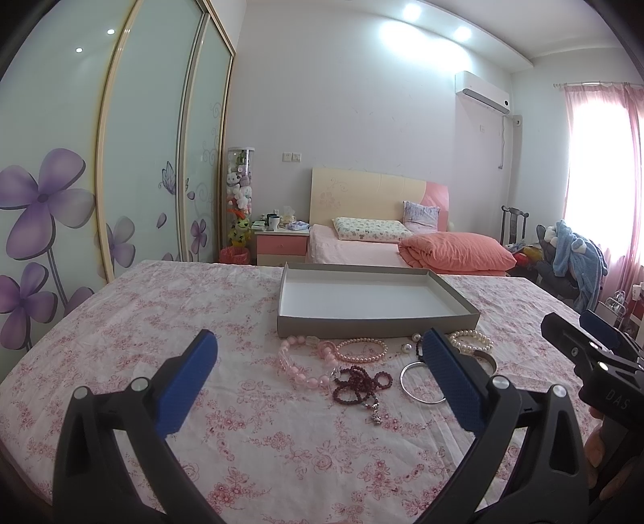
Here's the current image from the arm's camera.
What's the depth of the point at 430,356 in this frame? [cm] It's roughly 9.9 centimetres from the lens.
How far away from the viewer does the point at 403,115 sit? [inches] Maybe 84.4 inches.
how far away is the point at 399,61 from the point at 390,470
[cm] About 304.6 centimetres.
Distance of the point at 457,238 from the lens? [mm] I'd say 1404 millimetres.
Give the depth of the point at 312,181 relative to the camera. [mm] Close to 2231 millimetres.
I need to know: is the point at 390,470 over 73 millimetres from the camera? yes
